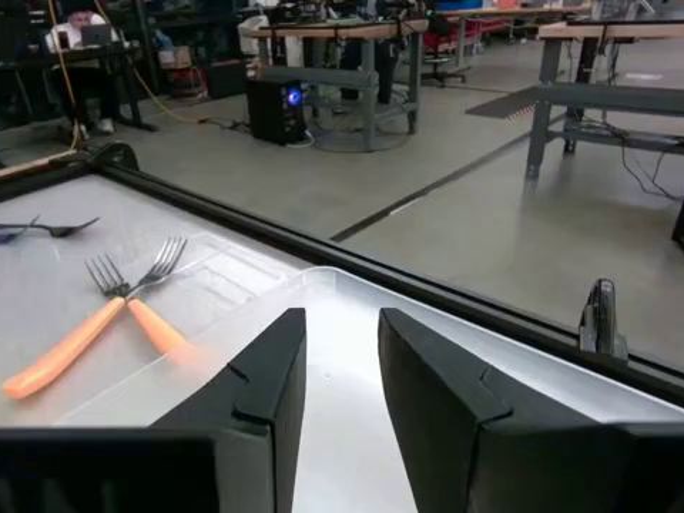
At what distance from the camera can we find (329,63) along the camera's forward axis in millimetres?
3615

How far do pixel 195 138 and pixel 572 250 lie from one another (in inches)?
117.45

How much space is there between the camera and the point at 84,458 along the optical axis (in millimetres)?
33

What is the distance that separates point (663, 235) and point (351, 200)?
4.795 feet

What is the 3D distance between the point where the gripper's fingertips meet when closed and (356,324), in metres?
0.235

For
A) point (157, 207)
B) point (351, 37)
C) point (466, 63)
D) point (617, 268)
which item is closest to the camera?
point (157, 207)

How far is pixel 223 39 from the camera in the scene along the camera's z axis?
4759 mm

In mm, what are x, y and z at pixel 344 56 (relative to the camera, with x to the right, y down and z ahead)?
(11, -1544, 3569)

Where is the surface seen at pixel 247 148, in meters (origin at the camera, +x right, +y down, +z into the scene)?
(-0.723, -0.817, 3.472)

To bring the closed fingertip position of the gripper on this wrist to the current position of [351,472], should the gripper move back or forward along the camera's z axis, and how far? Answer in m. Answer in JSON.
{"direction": "forward", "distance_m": 0.129}

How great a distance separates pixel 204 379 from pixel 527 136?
355.8 centimetres

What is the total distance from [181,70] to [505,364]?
204.82 inches

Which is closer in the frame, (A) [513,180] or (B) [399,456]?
(B) [399,456]

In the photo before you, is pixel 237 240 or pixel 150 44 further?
pixel 150 44

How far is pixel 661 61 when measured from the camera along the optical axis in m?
2.782

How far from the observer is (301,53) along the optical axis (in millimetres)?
3702

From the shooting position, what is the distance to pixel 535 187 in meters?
2.635

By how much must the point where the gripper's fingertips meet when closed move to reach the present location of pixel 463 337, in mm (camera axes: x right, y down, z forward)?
(81, 38, 220)

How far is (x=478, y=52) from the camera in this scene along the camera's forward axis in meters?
5.822

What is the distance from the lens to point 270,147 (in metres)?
3.474

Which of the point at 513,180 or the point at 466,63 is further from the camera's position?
the point at 466,63

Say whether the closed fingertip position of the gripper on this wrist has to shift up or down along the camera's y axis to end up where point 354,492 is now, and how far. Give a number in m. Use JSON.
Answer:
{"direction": "down", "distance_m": 0.098}

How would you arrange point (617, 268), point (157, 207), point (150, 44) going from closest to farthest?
point (157, 207) < point (617, 268) < point (150, 44)

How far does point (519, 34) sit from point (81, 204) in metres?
6.733

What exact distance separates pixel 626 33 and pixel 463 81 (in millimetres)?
2896

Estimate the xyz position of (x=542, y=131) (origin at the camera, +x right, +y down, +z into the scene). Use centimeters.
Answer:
(112.5, -70.5, 268.7)

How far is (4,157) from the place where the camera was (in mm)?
3386
